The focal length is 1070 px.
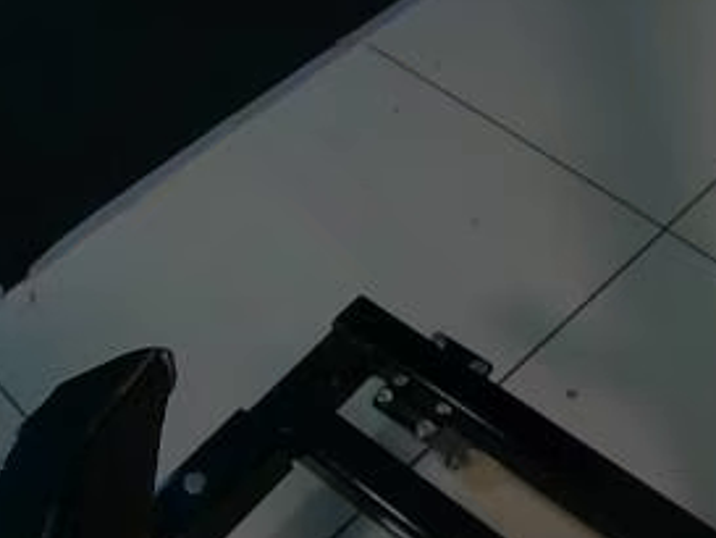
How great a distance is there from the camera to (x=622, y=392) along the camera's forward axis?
0.906 meters

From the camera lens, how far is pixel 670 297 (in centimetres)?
95.6

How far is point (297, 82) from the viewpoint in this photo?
1.181 metres

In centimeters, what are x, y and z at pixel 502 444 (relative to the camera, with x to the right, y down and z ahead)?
(10.5, 12.8, 78.0)

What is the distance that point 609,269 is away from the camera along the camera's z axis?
38.68 inches

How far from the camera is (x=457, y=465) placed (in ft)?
2.743

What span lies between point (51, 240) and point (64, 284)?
0.061 meters

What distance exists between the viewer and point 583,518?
0.749 meters

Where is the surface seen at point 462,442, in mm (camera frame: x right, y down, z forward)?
(81, 133, 827)

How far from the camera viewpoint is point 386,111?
113.7cm

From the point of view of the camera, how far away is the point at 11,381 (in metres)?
0.981

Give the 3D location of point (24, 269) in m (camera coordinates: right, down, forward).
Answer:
(-0.328, 0.000, 1.058)

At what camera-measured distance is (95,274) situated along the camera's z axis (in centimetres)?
104.5
